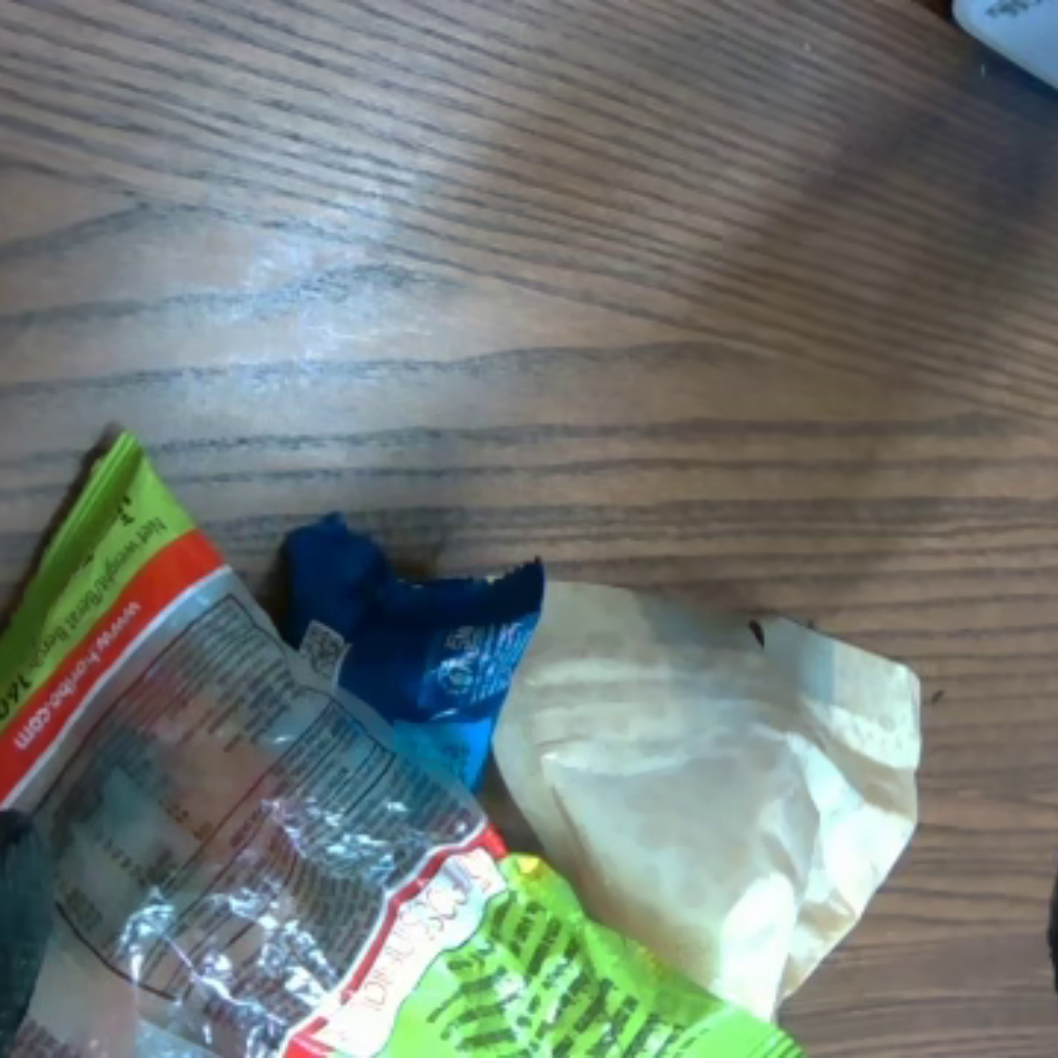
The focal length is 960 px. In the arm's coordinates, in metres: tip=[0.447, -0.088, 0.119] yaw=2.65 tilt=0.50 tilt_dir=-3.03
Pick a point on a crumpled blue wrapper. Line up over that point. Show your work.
Crumpled blue wrapper: pixel (418, 636)
Spot straight below the gripper: (319, 618)
Error right in the image: about 0.017 m
Error up in the image: about -0.001 m
Image right, in the arm's axes = (cos(yaw), sin(yaw)) = (cos(2.65), sin(2.65)) = (-0.882, 0.472)
Image up, in the arm's axes = (-sin(yaw), cos(yaw)) = (-0.472, -0.882)
Move = error right * image right + error up * image up = 0.017 * (-0.882, 0.472) + (-0.001) * (-0.472, -0.882) = (-0.015, 0.009) m
Goal = tip + move = (0.447, -0.088) + (-0.015, 0.009) = (0.432, -0.079) m
Distance to move = sqrt((-0.015)^2 + 0.009^2) = 0.017 m
Lined up already (within 0.02 m)? 0.017 < 0.02, so yes
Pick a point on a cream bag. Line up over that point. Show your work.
Cream bag: pixel (697, 780)
Spot straight below the gripper: (319, 618)
Error right in the image: about 0.075 m
Error up in the image: about -0.038 m
Image right, in the arm's axes = (cos(yaw), sin(yaw)) = (cos(2.65), sin(2.65)) = (-0.882, 0.472)
Image up, in the arm's axes = (-sin(yaw), cos(yaw)) = (-0.472, -0.882)
Move = error right * image right + error up * image up = 0.075 * (-0.882, 0.472) + (-0.038) * (-0.472, -0.882) = (-0.048, 0.069) m
Goal = tip + move = (0.447, -0.088) + (-0.048, 0.069) = (0.399, -0.019) m
Distance to move = sqrt((-0.048)^2 + 0.069^2) = 0.084 m
Lined up already (within 0.02 m)? 0.084 >= 0.02, so no
